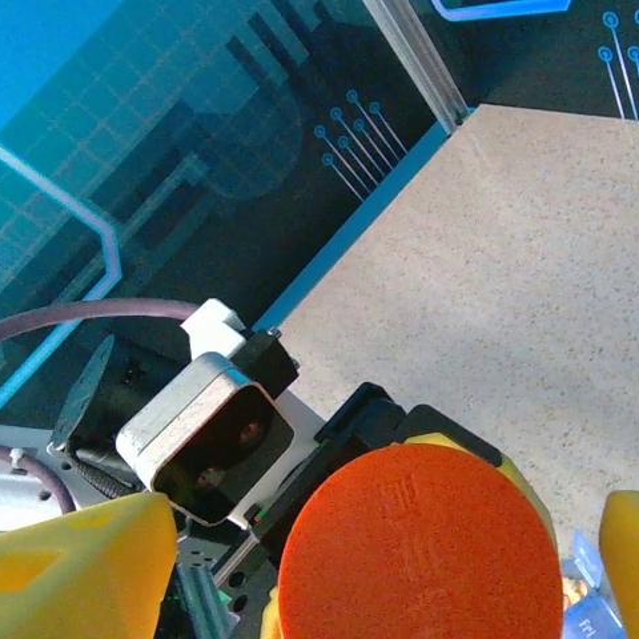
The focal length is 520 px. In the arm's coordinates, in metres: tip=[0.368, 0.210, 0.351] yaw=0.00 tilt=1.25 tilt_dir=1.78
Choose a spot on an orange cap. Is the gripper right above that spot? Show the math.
Orange cap: at (417, 542)
Where the gripper would land: (386, 518)
Offset right in the picture ~ 0.007 m
Offset up in the picture ~ -0.006 m
Picture right, in the arm's axes = (cos(yaw), sin(yaw)) = (cos(0.00), sin(0.00)) = (1.000, 0.000)
Picture up, in the arm's axes = (-sin(yaw), cos(yaw)) = (0.000, 1.000)
Move = offset right * picture right + offset up * picture up = 0.007 * (1.000, 0.000) + (-0.006) * (0.000, 1.000) = (0.007, -0.006) m
Target = tip + move = (0.368, 0.210) + (0.007, -0.006) = (0.375, 0.204) m
Length of the move = sqrt(0.007**2 + (-0.006)**2) = 0.009 m
Lined up (within 0.02 m)? 0.009 < 0.02, so yes
